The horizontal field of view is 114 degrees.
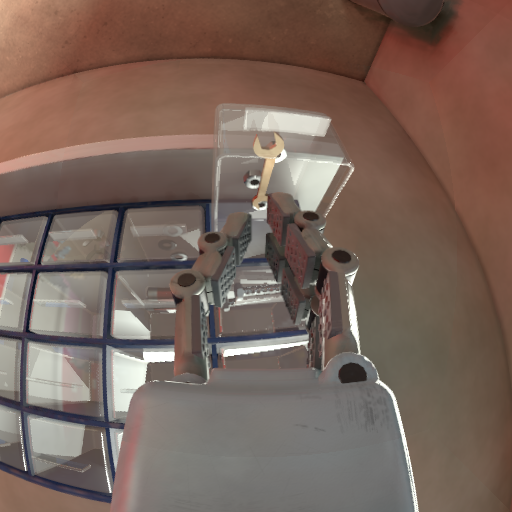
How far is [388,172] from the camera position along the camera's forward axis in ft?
2.064

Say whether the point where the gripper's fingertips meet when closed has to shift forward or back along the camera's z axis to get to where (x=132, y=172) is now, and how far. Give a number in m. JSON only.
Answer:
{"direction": "forward", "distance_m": 0.072}

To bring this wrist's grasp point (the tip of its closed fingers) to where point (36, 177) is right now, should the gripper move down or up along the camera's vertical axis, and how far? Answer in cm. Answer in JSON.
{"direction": "up", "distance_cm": 6.8}

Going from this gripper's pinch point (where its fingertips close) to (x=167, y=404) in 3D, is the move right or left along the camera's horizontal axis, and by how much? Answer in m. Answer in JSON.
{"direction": "left", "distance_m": 0.021}

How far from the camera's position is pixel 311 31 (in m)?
0.760

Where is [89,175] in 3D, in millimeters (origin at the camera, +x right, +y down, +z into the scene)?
(-164, -79, 207)

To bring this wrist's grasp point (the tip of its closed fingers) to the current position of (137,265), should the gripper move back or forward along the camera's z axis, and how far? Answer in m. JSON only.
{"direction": "forward", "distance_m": 0.077}

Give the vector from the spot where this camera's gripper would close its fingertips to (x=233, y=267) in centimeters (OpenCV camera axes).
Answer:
(-1.3, 1.9, -2.2)

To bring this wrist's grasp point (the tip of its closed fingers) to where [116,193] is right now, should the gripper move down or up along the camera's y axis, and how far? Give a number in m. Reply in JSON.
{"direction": "up", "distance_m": 0.053}

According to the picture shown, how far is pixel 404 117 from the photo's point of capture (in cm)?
78.4

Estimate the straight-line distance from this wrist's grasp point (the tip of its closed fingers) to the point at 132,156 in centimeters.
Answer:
14.7

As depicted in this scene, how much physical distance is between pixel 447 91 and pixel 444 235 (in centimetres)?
49.7

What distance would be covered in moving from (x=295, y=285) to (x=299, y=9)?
1138 mm

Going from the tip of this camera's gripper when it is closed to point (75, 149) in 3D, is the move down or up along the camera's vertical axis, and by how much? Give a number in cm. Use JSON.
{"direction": "up", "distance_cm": 9.0}

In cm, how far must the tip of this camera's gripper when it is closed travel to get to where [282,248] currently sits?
1.6

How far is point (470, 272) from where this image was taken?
1.695ft

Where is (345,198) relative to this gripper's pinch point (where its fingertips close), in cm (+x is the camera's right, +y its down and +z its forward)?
(20.0, -11.7, 39.9)

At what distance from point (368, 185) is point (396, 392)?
47.3cm

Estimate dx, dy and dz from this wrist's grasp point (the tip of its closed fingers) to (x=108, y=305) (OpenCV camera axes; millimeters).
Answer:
(-140, 59, 65)

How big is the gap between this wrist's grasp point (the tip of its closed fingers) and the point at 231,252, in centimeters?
3.3
